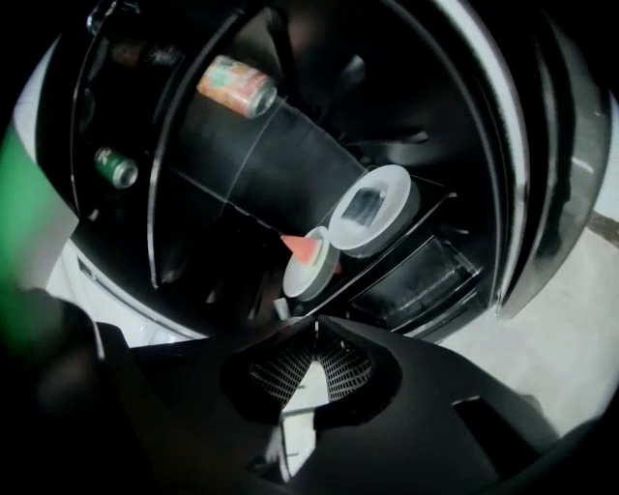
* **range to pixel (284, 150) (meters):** 0.269
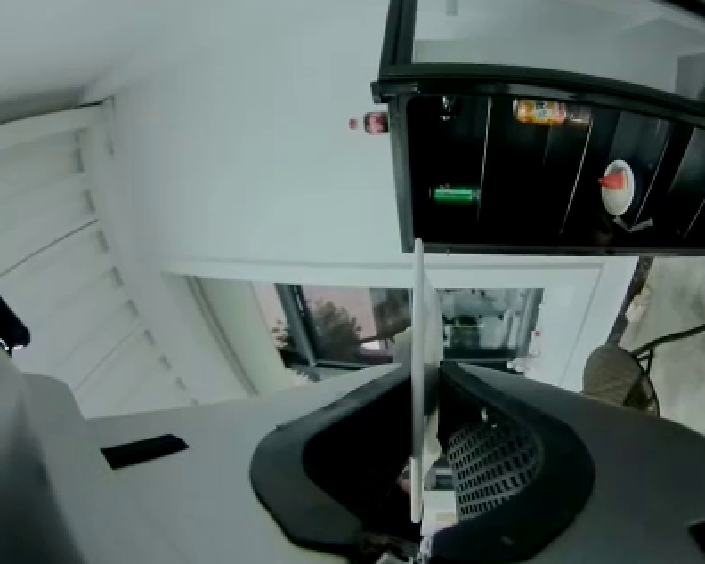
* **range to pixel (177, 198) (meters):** 1.192
